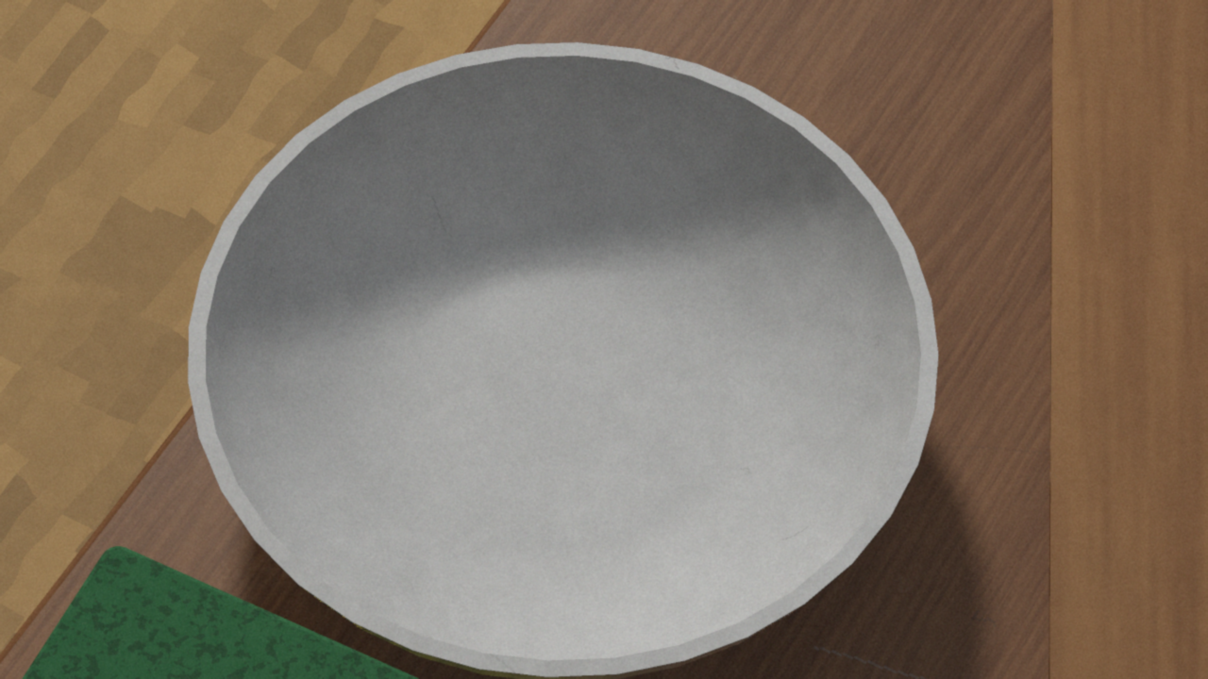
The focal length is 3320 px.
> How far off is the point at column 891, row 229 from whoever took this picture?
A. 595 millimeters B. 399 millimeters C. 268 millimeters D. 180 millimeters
A. 595 millimeters
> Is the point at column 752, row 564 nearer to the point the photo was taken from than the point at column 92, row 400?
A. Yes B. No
A. Yes
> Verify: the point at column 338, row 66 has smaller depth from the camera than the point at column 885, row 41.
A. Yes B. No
B. No
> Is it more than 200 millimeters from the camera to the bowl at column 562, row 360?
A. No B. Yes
B. Yes
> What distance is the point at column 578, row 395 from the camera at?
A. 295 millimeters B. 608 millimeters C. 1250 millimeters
B. 608 millimeters
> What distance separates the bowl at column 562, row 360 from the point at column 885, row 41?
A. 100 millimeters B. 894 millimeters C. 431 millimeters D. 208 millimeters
A. 100 millimeters
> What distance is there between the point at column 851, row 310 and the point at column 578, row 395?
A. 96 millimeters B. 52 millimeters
B. 52 millimeters
